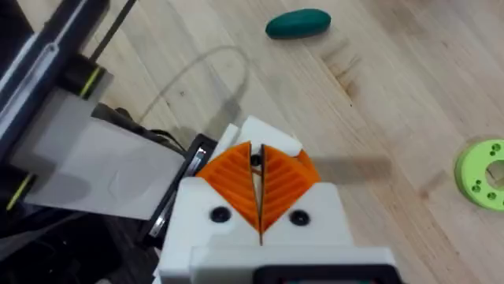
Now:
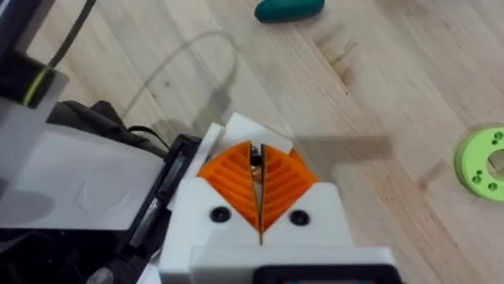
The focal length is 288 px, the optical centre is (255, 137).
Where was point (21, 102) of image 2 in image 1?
[78, 93]
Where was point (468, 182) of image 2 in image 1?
[468, 191]
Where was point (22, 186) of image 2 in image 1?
[67, 170]
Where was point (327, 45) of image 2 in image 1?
[332, 60]
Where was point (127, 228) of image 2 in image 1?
[149, 218]
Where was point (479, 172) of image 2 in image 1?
[478, 181]
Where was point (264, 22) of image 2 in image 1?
[274, 38]
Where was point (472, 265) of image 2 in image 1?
[474, 274]
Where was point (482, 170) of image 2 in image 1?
[481, 180]
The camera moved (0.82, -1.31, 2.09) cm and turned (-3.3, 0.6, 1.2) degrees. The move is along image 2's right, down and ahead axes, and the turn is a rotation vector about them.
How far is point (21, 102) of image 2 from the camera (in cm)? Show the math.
Match in image 1: (78, 93)
Lens distortion: small
Without the rotation = (78, 93) rotated by (3.3, -0.6, -1.2) degrees = (71, 79)
Disparity in x = 71 - 21 = 50 px
Pixels from centre = 71 - 255 = -184 px
Depth = (focal length * move right - pixels from centre * move ahead) / disparity = (288 * 0.82 - (-184) * 2.09) / 50 = (236.16 - (-384.56)) / 50 = 620.72 / 50 = 12.4 cm
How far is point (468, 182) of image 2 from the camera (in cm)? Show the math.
Match in image 1: (468, 191)
Lens distortion: small
Without the rotation = (468, 191) rotated by (3.3, -0.6, -1.2) degrees = (462, 169)
Disparity in y = 169 - 182 = -13 px
Pixels from centre = 169 - 137 = 32 px
Depth = (focal length * move down - pixels from centre * move ahead) / disparity = (288 * (-1.31) - 32 * 2.09) / (-13) = (-377.28 - 66.88) / (-13) = -444.16 / (-13) = 34.2 cm
